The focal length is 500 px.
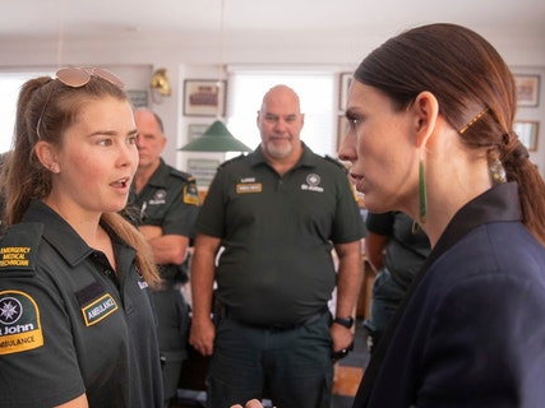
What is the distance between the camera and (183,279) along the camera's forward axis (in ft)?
8.19

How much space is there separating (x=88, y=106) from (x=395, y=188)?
71cm

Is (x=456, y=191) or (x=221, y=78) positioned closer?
(x=456, y=191)

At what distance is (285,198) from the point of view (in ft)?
7.09

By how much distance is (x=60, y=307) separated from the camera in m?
0.95

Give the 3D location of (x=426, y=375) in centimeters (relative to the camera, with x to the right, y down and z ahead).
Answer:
(19, 22, 63)

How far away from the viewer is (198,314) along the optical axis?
221cm

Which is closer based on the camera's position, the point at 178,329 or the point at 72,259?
the point at 72,259

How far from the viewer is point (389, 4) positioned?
551 cm

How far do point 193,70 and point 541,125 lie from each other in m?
4.66

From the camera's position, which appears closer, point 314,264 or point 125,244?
point 125,244

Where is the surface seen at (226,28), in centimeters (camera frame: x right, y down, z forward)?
(-62, -234, 660)

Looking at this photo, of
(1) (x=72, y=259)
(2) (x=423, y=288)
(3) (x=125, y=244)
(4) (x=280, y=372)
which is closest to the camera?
(2) (x=423, y=288)

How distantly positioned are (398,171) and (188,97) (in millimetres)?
6608

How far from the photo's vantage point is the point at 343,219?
7.25 feet

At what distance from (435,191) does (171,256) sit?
5.55 feet

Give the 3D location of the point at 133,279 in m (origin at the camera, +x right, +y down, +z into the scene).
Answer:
(-0.35, 0.19, 1.23)

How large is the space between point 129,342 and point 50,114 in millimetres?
536

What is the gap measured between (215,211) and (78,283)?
3.99 ft

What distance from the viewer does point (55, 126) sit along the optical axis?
3.56ft

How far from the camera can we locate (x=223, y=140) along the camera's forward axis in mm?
3708

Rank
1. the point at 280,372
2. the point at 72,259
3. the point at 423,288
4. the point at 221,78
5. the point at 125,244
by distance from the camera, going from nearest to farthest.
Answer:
the point at 423,288
the point at 72,259
the point at 125,244
the point at 280,372
the point at 221,78

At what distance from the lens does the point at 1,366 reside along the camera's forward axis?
877 mm
